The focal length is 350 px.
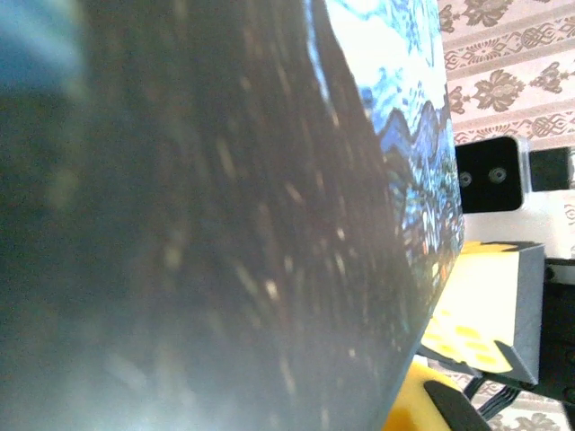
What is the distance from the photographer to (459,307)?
12.6 centimetres

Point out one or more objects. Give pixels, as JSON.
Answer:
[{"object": "box", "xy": [225, 225]}]

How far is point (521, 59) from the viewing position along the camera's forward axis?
554 mm

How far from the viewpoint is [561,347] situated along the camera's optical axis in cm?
15.3

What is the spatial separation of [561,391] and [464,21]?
622mm

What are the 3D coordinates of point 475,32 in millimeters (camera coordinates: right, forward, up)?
(310, 580, 307)

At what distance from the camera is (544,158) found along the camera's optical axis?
183 millimetres

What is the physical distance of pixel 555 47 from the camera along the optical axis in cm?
53.4

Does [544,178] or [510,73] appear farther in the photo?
[510,73]

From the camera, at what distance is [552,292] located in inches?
6.49

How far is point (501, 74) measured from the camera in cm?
56.6

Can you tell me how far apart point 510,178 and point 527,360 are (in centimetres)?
9.7

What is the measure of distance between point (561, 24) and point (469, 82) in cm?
14.1

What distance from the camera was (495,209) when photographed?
0.19 m

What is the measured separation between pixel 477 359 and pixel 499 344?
2.5cm

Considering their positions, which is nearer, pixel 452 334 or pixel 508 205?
pixel 452 334

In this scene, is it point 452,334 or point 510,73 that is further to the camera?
point 510,73

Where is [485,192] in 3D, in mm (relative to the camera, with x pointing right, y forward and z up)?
(110, 195, 13)
